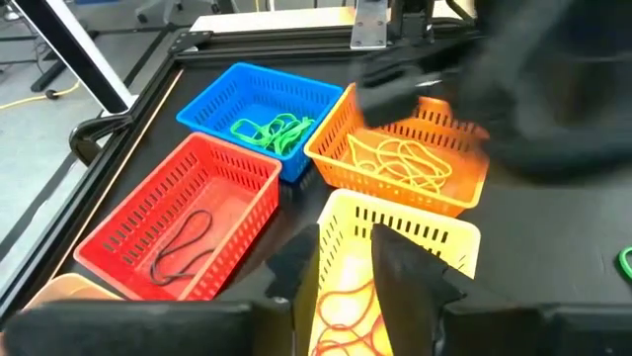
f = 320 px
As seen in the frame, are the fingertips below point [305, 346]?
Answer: no
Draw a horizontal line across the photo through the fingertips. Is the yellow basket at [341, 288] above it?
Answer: no
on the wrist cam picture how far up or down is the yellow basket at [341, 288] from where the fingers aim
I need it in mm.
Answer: 119 millimeters down
